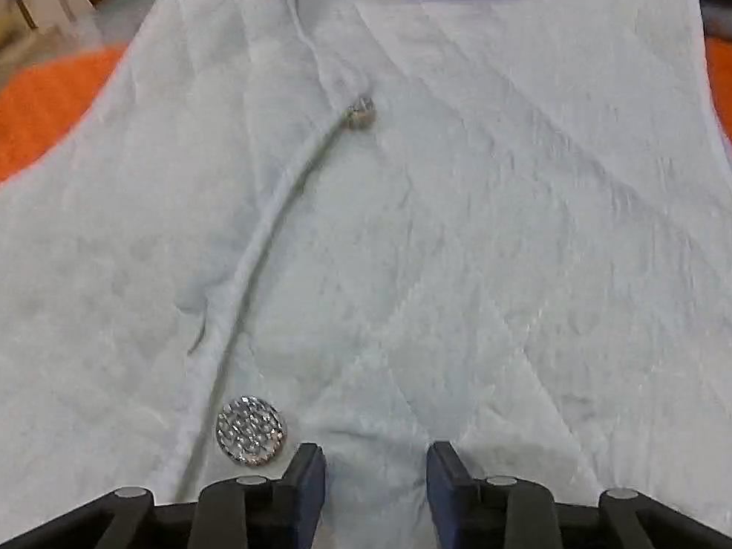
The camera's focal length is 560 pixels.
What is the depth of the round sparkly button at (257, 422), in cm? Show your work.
Real size ≈ 2.2 cm
Opposite edges: (226, 454), (274, 406)
Size in the image = √((274 - 226)² + (454 - 406)²) = 68 px
Depth = focal length × real size / size in the image = 560 × 2.2 / 68 = 18.1 cm
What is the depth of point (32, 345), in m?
0.221
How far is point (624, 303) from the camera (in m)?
0.177
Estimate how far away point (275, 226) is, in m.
0.226
